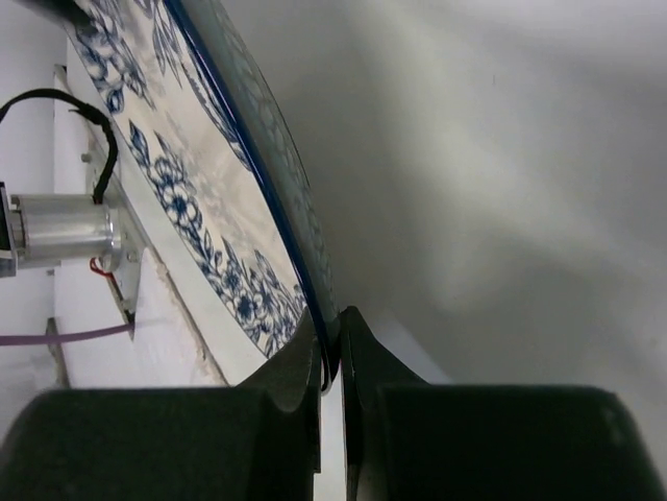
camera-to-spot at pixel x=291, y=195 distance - 96 millimetres
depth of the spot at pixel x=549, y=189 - 110 millimetres
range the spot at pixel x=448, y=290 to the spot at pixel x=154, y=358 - 319 millimetres
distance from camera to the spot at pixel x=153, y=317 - 359 millimetres
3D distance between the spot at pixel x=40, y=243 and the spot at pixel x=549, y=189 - 423 millimetres
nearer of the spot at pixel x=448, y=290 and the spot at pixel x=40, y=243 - the spot at pixel x=448, y=290
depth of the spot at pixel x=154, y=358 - 369 millimetres
